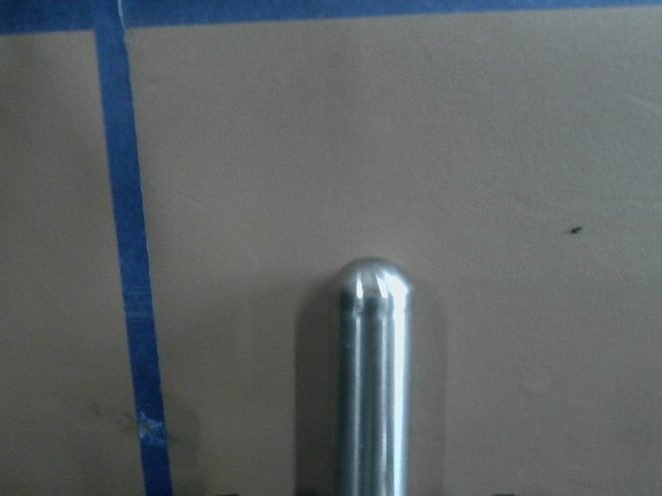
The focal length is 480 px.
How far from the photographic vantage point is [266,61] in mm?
139

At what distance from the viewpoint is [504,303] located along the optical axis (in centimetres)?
14.8

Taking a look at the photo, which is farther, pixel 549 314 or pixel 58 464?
pixel 58 464

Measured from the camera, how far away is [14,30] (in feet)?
0.465

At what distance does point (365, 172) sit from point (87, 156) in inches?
3.36

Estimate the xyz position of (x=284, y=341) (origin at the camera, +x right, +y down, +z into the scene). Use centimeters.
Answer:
(-1.5, 2.9, 15.5)

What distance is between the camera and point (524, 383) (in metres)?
0.152

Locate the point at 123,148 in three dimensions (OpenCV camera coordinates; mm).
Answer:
(-63, -31, 146)

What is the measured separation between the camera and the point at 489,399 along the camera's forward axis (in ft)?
0.506

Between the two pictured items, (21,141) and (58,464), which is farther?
(58,464)

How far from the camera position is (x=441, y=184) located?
5.60 inches

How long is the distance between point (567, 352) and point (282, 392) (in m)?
0.091

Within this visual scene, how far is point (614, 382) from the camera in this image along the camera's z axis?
0.150 metres

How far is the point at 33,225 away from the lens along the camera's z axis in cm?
15.3

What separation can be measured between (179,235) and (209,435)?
6.9 cm

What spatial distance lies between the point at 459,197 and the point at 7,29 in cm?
14.3

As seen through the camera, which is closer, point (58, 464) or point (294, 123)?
point (294, 123)

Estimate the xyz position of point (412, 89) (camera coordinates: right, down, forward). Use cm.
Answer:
(2.3, -4.6, 13.8)

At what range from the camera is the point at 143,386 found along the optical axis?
0.528 feet

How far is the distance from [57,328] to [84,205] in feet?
0.141

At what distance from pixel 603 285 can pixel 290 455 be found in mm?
114
